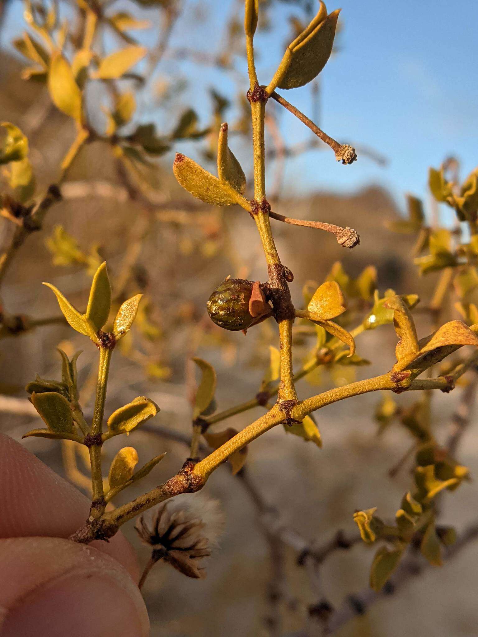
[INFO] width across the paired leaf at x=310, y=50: 0.5 centimeters
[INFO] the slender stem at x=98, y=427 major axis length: 2.0 centimeters
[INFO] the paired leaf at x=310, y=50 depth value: 7.1 centimeters
